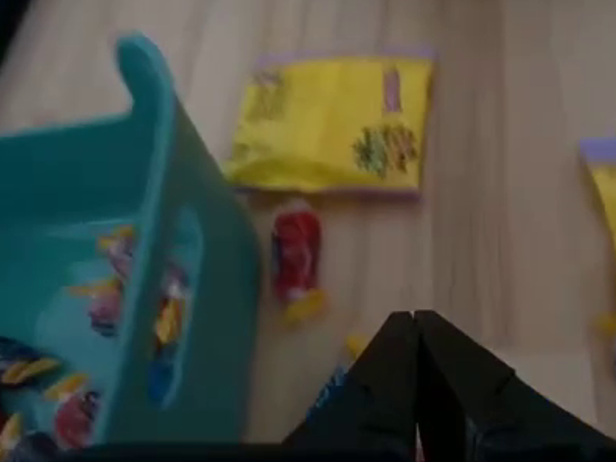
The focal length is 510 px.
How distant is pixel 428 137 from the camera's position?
0.613 feet

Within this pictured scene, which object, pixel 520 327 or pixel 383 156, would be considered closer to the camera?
pixel 520 327

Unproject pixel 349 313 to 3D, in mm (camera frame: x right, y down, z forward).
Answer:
(14, 28, 168)

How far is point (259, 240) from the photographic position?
18.7cm

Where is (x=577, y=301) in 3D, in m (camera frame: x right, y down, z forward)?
(0.081, 0.021, 0.144)

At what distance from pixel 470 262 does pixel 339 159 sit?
0.195ft

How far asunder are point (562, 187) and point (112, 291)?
0.539 ft

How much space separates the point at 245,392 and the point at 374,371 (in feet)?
0.324

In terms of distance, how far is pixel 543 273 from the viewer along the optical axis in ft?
0.494

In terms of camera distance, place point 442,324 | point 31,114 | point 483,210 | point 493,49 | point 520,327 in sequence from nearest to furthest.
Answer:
point 442,324, point 520,327, point 483,210, point 493,49, point 31,114

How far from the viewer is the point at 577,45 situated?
18.2cm

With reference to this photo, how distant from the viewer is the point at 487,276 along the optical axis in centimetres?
15.7

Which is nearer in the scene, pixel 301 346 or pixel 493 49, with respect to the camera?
pixel 301 346

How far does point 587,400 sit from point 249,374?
104 millimetres

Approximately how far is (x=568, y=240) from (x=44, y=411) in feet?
0.618

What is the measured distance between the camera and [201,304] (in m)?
0.137

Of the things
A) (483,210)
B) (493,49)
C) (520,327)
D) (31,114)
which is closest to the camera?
(520,327)

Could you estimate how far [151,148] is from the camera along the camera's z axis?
0.179 metres

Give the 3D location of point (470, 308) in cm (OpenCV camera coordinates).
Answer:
(5.1, 2.5, 15.4)

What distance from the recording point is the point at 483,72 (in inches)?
7.54

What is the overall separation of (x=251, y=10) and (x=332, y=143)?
109 mm

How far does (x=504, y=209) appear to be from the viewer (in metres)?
0.164

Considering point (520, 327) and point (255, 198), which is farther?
point (255, 198)
